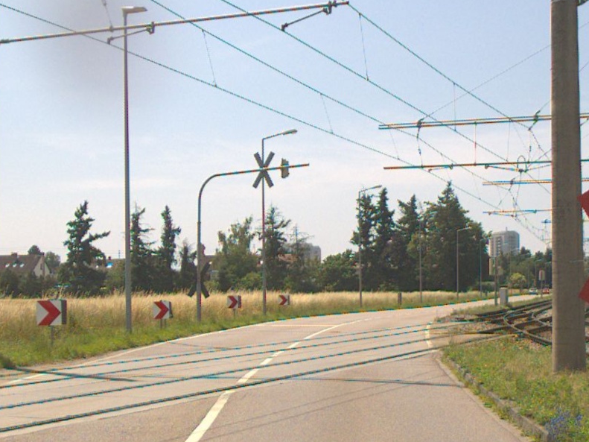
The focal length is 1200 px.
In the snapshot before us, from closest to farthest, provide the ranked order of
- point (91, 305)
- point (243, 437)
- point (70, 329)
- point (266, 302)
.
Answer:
point (243, 437), point (70, 329), point (91, 305), point (266, 302)

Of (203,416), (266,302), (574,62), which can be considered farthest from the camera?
(266,302)

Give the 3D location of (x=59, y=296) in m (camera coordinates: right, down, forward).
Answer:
(-6.03, 1.86, 30.98)

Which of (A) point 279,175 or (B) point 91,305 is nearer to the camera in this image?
(B) point 91,305

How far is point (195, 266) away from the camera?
43714 millimetres

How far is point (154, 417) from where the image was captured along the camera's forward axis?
1302 cm

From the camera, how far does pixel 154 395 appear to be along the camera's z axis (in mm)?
15777

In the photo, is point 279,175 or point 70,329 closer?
point 70,329

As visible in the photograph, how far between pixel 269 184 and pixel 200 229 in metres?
3.02

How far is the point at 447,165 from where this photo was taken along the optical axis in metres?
45.2

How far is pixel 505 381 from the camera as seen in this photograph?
50.5ft

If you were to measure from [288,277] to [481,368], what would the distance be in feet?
149

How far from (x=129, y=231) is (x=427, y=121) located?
16317 mm

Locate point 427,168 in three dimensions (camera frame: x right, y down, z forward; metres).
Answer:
(4.97, -1.86, 45.00)

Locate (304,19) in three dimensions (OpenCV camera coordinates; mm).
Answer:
(167, -3237, 20425)

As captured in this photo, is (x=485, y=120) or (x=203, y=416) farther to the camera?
(x=485, y=120)

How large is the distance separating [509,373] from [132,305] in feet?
58.3

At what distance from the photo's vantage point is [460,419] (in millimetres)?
13209

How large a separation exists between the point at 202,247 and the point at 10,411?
30.1m

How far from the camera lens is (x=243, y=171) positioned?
43189 mm

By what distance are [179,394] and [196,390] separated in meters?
0.65

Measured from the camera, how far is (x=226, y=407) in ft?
46.3

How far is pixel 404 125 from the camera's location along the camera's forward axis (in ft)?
151
